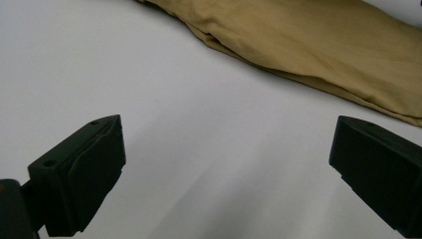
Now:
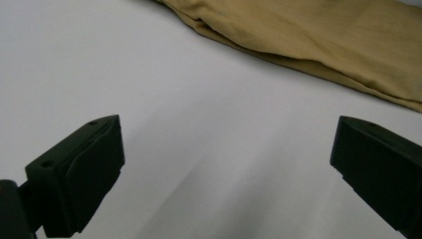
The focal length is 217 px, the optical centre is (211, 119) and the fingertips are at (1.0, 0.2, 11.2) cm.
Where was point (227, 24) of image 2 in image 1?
[235, 41]
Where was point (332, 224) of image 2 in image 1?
[330, 224]
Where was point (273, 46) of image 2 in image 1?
[278, 63]
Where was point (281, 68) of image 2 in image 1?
[285, 80]
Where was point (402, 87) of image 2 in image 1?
[399, 102]
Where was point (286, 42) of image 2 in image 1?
[290, 58]
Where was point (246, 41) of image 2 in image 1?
[253, 57]
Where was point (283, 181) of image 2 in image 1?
[284, 184]
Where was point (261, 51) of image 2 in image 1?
[267, 67]
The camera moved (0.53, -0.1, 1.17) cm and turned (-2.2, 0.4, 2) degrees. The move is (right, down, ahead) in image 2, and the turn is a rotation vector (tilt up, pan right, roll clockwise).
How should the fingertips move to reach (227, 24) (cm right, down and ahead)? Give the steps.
In image 1: (235, 41)
Lens distortion: small
Corrected for the turn = (235, 41) rotated by (2.2, -0.4, -2) degrees = (231, 31)
Shift in y = 31 − 24 = 7 px, too small to triangulate
Depth ≈ 18.6 cm
Right of the camera = (x − centre x) × depth ÷ focal length = (227 − 211) × 18.6 ÷ 217 = 1.4 cm
Down from the camera = (y − centre y) × depth ÷ focal length = (24 − 119) × 18.6 ÷ 217 = -8.1 cm
Offset = (right, down, depth) − fingertips = (1.4, -8.1, 18.6) − (1.0, 0.2, 11.2) = (0.4, -8.3, 7.4) cm
Between the fingers? no
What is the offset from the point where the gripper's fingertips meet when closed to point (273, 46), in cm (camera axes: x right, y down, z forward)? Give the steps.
In image 1: (278, 63)
Lens distortion: small
Corrected for the turn = (278, 63) rotated by (2.2, -0.4, -2) degrees = (275, 52)
Shift in y = 52 − 46 = 6 px, too small to triangulate
Depth ≈ 17.7 cm
Right of the camera = (x − centre x) × depth ÷ focal length = (273 − 211) × 17.7 ÷ 217 = 5.1 cm
Down from the camera = (y − centre y) × depth ÷ focal length = (46 − 119) × 17.7 ÷ 217 = -6.0 cm
Offset = (right, down, depth) − fingertips = (5.1, -6.0, 17.7) − (1.0, 0.2, 11.2) = (4.1, -6.2, 6.5) cm
Between the fingers? no
